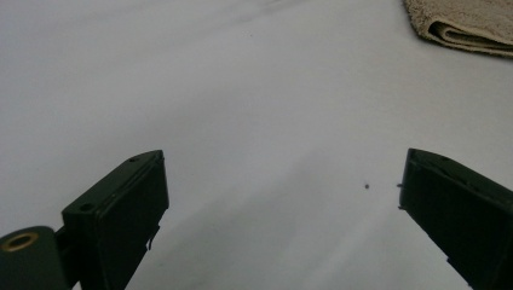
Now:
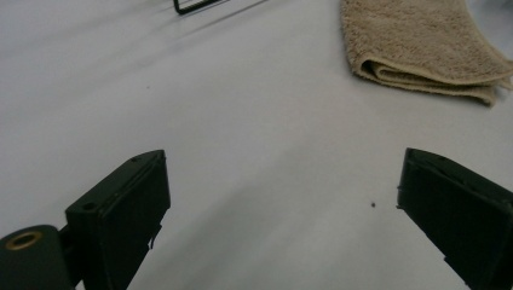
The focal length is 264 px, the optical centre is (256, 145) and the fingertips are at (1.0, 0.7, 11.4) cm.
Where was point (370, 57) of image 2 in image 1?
[439, 19]
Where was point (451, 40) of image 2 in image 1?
[507, 12]
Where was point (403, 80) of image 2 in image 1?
[465, 42]
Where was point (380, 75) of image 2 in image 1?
[445, 36]
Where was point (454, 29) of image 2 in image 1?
[508, 4]
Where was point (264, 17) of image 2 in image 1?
out of view
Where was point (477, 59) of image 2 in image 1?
out of view
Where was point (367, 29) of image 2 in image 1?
out of view
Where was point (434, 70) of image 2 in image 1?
[496, 32]
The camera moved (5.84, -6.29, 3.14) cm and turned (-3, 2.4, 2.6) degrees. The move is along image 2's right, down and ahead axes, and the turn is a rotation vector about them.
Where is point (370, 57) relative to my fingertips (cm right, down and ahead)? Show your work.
Same point in image 1: (439, 19)
Lens distortion: small
Without the rotation = (439, 19) rotated by (3, -2.4, -2.6) degrees = (422, -3)
Disparity in y = -3 - 57 = -60 px
Pixels from centre = -3 - 145 = -148 px
Depth = (focal length * move down - pixels from centre * move ahead) / disparity = (264 * (-6.29) - (-148) * 3.14) / (-60) = (-1660.56 - (-464.72)) / (-60) = -1195.84 / (-60) = 19.9 cm
Right of the camera = (x - centre x) * depth / focal length = (370 - 256) * 19.9 / 264 = 8.6 cm
Down from the camera = (y - centre y) * depth / focal length = (57 - 145) * 19.9 / 264 = -6.6 cm
Offset = (right, down, depth) - fingertips = (8.6, -6.6, 19.9) - (1.0, 0.7, 11.4) = (7.6, -7.3, 8.5) cm
Between the fingers? no
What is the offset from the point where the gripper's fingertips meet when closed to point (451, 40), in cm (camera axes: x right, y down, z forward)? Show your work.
Same point in image 1: (507, 12)
Lens distortion: small
Without the rotation = (507, 12) rotated by (3, -2.4, -2.6) degrees = (487, -11)
Disparity in y = -11 - 40 = -51 px
Pixels from centre = -11 - 145 = -156 px
Depth = (focal length * move down - pixels from centre * move ahead) / disparity = (264 * (-6.29) - (-156) * 3.14) / (-51) = (-1660.56 - (-489.84)) / (-51) = -1170.72 / (-51) = 23.0 cm
Right of the camera: about 17.2 cm
Down from the camera: about -9.2 cm
Offset = (right, down, depth) - fingertips = (17.2, -9.2, 23.0) - (1.0, 0.7, 11.4) = (16.2, -9.9, 11.6) cm
Between the fingers? no
